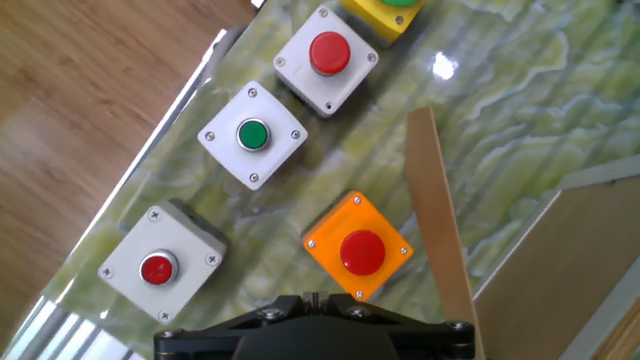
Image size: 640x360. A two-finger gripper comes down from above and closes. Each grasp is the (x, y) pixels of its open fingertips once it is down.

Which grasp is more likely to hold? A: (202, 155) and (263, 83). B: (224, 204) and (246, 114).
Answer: A

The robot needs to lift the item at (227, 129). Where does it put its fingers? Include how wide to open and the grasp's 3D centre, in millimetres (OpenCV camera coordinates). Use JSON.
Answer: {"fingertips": [[219, 106], [289, 170]], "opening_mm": 90, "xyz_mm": [-66, -36, 430]}

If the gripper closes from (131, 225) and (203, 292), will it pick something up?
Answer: Yes

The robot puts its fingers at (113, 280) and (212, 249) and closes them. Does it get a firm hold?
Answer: No

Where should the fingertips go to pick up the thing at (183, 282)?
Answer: [[121, 238], [204, 291]]

